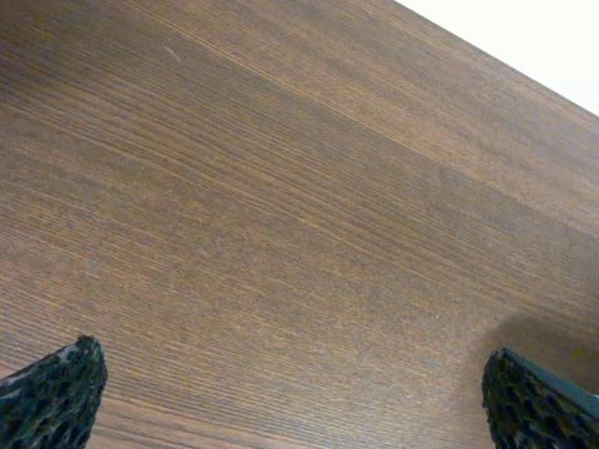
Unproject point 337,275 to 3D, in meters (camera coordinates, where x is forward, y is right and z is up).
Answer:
(0.298, 0.028, -0.037)

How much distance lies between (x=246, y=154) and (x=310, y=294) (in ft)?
0.371

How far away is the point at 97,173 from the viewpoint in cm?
26.5

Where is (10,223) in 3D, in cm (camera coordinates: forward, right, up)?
(24.2, -17.3, 0.0)

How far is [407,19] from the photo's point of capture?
386mm

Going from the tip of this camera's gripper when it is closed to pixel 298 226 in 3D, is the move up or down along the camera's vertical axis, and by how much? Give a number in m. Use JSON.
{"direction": "up", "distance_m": 0.033}

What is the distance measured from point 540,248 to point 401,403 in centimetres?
19.7

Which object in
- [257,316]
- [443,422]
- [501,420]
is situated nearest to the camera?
[501,420]

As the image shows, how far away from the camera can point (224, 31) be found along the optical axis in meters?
0.321

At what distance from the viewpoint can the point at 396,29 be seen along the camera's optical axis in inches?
14.87

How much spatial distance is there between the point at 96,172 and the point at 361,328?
0.210m

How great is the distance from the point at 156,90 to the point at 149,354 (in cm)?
18.2

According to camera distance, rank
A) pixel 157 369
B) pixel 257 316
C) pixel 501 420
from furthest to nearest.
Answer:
pixel 257 316, pixel 157 369, pixel 501 420

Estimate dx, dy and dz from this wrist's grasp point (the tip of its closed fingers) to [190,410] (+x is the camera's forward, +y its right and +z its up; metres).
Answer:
(0.151, -0.066, -0.080)

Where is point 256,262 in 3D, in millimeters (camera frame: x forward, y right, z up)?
(282, -30, -26)

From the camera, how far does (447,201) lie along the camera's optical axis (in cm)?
34.6

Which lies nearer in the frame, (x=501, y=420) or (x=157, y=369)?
(x=501, y=420)

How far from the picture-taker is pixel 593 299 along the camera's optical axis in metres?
0.369

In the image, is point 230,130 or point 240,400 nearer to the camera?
point 240,400

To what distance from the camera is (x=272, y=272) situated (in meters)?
0.284

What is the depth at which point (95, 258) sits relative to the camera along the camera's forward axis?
25.1 cm

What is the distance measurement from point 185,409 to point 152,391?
2.3 centimetres

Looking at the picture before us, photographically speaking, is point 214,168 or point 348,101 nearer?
point 214,168

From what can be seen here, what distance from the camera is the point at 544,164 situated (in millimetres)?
394

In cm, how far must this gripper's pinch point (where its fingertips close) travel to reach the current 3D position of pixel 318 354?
19.3

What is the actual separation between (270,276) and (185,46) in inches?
7.29

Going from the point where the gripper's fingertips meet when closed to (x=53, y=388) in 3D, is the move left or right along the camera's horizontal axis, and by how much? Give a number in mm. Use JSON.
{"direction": "left", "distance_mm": 46}
